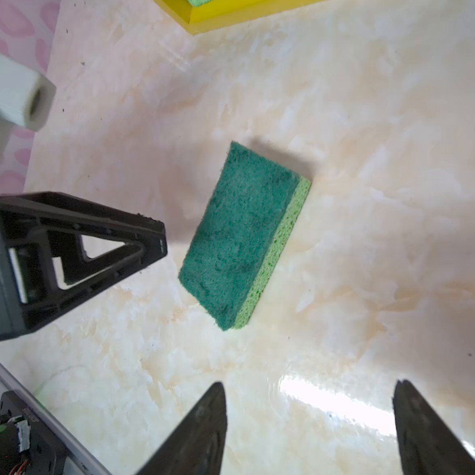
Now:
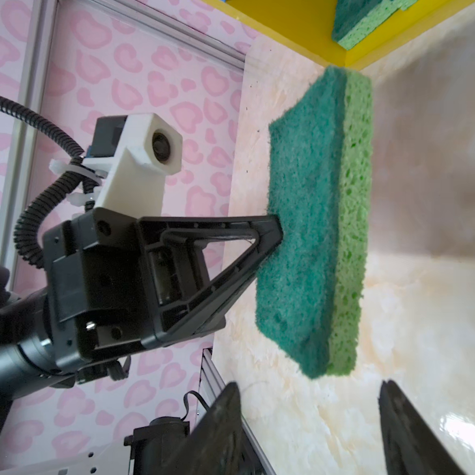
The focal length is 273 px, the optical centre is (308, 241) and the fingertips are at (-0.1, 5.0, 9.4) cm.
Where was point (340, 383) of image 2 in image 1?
[166, 329]
